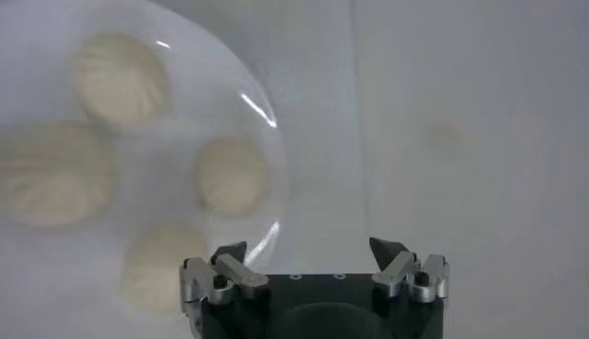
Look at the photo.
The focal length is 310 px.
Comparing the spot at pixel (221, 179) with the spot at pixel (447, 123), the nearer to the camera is the spot at pixel (221, 179).
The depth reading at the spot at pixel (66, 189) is 0.23 meters.
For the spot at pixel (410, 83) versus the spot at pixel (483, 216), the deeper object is the spot at pixel (410, 83).
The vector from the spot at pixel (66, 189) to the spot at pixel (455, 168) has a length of 0.45 meters.
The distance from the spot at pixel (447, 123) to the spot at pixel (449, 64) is 0.08 meters.
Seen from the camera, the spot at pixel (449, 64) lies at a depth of 0.43 meters.
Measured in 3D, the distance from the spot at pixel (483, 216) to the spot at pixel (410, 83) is 0.22 meters.
